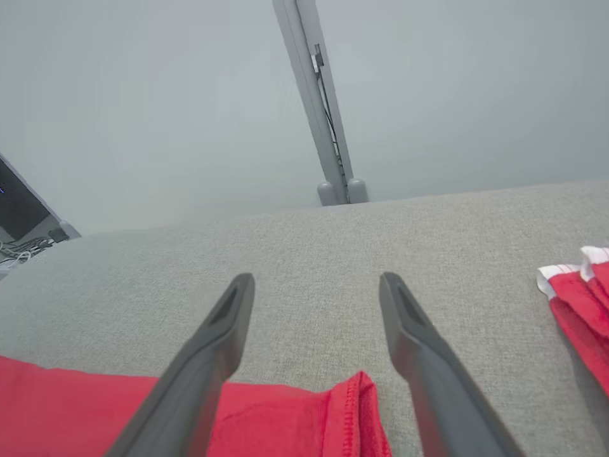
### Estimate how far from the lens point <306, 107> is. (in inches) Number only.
24.7

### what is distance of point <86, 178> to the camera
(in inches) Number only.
36.0

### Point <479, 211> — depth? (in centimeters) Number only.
30.7

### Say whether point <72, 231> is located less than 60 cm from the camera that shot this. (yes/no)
no

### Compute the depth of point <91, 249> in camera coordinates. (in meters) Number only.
0.526

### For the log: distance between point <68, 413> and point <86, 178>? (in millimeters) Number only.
873

